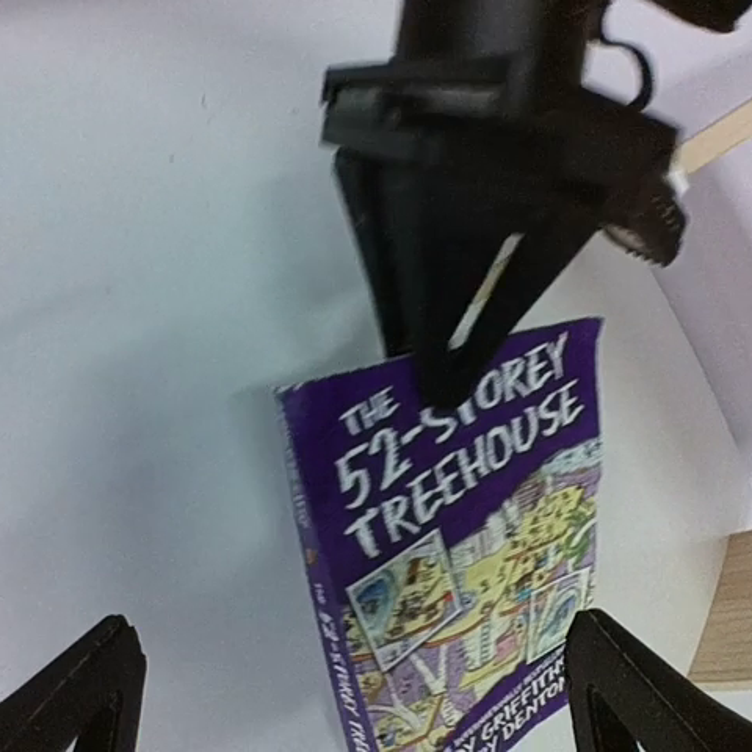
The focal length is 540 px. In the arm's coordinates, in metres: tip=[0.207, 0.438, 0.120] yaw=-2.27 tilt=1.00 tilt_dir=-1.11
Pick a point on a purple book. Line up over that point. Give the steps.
Purple book: pixel (447, 524)
Spot straight below the gripper: (190, 622)
Error right in the image ≈ 0.067 m
Error up in the image ≈ 0.035 m
Image right, in the arm's axes = (cos(yaw), sin(yaw)) = (cos(-2.27), sin(-2.27)) = (-0.644, -0.765)
Image up, in the arm's axes = (-sin(yaw), cos(yaw)) = (0.765, -0.644)
Move = error right × image right + error up × image up = 0.067 × (-0.644, -0.765) + 0.035 × (0.765, -0.644) = (-0.016, -0.074) m
Goal = tip + move = (0.207, 0.438) + (-0.016, -0.074) = (0.191, 0.364) m
Length of the move = √((-0.016)² + (-0.074)²) = 0.076 m
Already lined up (within 0.02 m)? 0.076 ≥ 0.02, so no
